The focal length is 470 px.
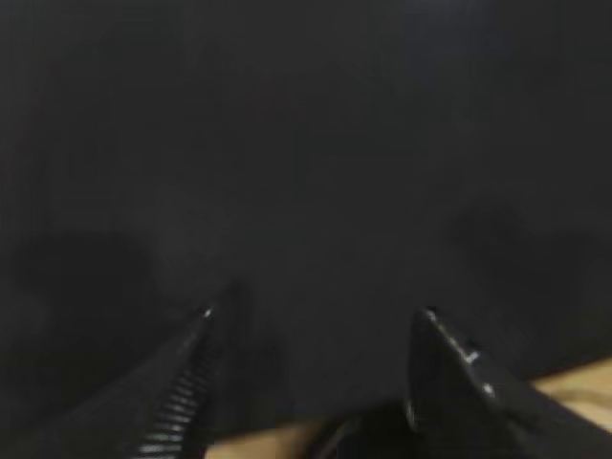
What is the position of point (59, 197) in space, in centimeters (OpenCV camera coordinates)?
(-15.7, -1.0, 30.3)

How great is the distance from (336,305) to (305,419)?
6.6 centimetres

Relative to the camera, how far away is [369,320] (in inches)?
11.35

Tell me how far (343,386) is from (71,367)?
0.507ft

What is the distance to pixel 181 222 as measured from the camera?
0.303 metres

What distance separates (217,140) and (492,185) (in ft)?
0.641

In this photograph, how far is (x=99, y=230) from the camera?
0.296 m

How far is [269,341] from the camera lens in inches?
10.95

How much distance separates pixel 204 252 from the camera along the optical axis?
29.6 cm

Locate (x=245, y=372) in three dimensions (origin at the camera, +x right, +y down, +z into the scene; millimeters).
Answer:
(-35, 91, 271)

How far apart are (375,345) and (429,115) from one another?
0.175 m

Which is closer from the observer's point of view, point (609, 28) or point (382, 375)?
point (382, 375)

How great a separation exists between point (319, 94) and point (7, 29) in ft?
0.741

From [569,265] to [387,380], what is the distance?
146 millimetres

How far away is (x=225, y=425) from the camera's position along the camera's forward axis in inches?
10.25

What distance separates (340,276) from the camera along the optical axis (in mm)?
297

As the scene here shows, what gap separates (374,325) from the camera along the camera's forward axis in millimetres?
287

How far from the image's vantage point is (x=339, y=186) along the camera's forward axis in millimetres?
321

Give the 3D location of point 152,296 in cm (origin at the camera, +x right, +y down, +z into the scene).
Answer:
(-9.2, 5.0, 28.3)
